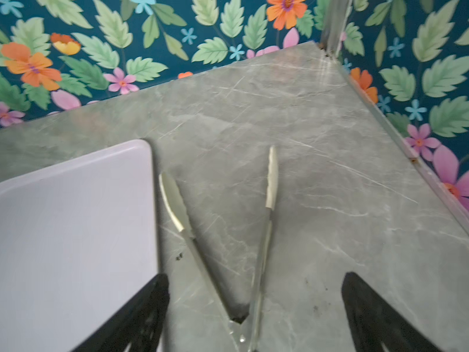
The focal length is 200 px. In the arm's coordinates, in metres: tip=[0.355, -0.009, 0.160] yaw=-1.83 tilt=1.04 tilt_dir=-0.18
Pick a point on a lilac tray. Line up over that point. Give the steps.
Lilac tray: at (57, 228)
Going straight down, the gripper lands at: (269, 295)
Offset right in the image ≈ -0.297 m
Offset up in the image ≈ 0.078 m
Image right, in the arm's axes = (cos(yaw), sin(yaw)) = (cos(-1.83), sin(-1.83)) = (-0.256, -0.967)
Image up, in the arm's axes = (-sin(yaw), cos(yaw)) = (0.967, -0.256)
Move = offset right × image right + offset up × image up = -0.297 × (-0.256, -0.967) + 0.078 × (0.967, -0.256) = (0.151, 0.267) m
New position = tip + move = (0.355, -0.009) + (0.151, 0.267) = (0.506, 0.258) m
Length of the move = √(0.151² + 0.267²) = 0.307 m
Lined up before the move (within 0.02 m)? 0.307 ≥ 0.02, so no
